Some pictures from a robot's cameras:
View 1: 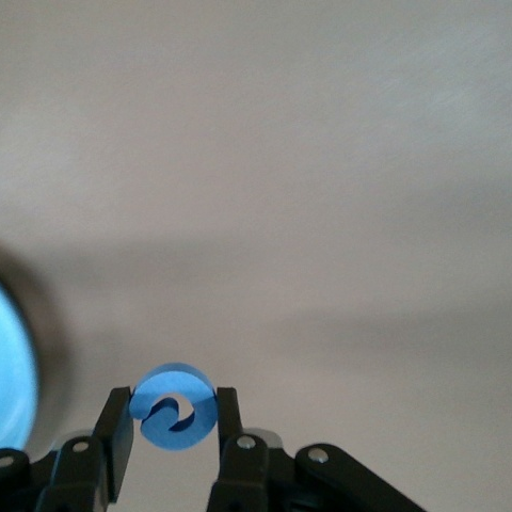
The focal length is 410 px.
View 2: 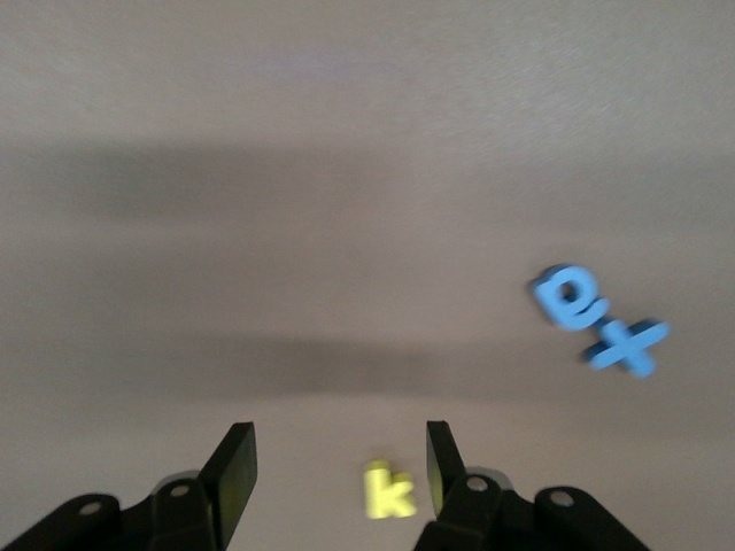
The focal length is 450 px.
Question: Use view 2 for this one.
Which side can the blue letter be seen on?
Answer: right

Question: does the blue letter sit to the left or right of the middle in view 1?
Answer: left

